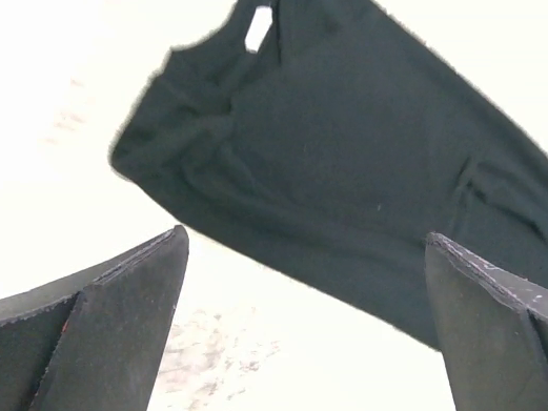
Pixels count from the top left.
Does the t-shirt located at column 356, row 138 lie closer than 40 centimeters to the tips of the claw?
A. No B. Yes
B
